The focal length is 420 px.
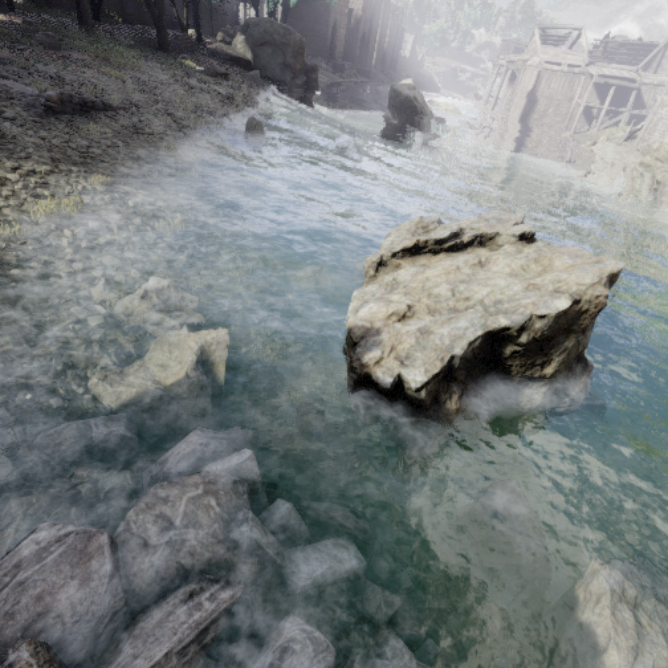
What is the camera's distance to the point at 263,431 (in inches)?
194

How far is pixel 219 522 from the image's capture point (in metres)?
3.14

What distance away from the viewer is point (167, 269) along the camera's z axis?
670cm

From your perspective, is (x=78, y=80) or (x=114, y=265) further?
(x=78, y=80)

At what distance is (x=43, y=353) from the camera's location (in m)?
4.66

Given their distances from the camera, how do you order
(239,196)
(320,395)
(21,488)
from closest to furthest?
(21,488), (320,395), (239,196)

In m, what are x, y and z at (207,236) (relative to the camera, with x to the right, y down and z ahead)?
(-2.26, -1.74, 7.95)

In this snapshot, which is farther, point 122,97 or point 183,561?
point 122,97

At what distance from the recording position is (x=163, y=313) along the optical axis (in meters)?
5.52

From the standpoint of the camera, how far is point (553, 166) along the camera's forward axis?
2948 centimetres

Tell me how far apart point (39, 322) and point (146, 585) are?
3403mm

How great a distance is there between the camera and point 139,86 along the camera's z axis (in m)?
14.3

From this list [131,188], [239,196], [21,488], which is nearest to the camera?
[21,488]

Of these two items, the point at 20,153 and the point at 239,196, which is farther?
the point at 239,196

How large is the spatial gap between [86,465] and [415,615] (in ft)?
10.6

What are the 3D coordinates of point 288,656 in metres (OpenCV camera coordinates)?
(-0.28, 2.04, 2.60)

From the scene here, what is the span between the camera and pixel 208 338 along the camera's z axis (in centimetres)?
510

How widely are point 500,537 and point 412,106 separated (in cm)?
3071

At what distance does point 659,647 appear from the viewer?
3127 millimetres

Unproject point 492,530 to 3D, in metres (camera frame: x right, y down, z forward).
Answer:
(1.56, 1.94, 3.98)

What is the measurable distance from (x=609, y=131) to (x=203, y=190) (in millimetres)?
47594

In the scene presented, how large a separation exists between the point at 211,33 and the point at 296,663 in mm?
64716

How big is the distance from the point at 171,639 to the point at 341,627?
1396 millimetres
